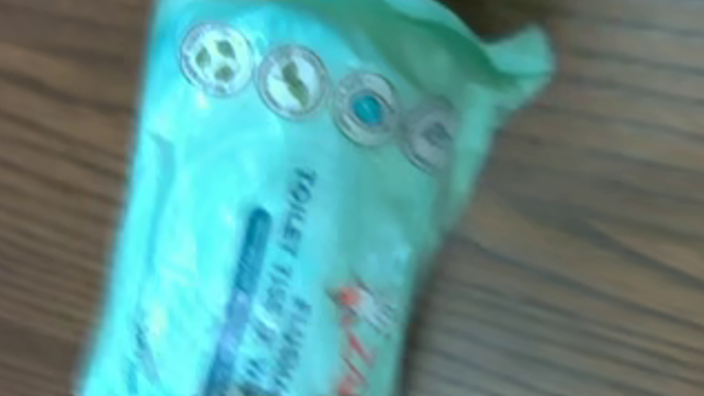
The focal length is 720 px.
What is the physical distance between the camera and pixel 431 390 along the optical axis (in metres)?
0.181

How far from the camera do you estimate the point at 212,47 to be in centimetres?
13.6

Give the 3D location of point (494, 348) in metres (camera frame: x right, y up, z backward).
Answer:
(0.035, -0.037, -0.173)

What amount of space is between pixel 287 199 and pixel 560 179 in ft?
0.201

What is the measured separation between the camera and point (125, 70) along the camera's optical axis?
0.175 m

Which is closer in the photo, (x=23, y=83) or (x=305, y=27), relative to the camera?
(x=305, y=27)

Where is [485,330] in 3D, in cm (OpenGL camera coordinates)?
(3.3, -3.2, -17.2)

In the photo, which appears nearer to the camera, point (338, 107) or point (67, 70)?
point (338, 107)

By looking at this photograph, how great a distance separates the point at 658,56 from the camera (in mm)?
144

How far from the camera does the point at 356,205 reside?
0.139 metres

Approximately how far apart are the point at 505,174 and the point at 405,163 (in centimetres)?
3.1

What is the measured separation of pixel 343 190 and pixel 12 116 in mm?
94

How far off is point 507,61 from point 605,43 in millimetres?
21

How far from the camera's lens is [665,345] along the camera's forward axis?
0.162 metres

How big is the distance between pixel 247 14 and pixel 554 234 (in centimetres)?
8.1

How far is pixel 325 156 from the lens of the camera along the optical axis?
5.32 inches

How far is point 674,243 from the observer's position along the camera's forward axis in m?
0.154

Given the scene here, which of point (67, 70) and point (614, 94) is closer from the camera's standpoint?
point (614, 94)

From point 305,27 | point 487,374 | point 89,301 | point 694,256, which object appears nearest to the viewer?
point 305,27

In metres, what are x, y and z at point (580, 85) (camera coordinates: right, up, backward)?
(0.049, 0.024, -0.150)

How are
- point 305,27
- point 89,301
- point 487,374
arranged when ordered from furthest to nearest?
point 89,301
point 487,374
point 305,27

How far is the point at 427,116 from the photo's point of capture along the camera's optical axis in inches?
5.53

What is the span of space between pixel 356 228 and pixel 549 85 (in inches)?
2.06
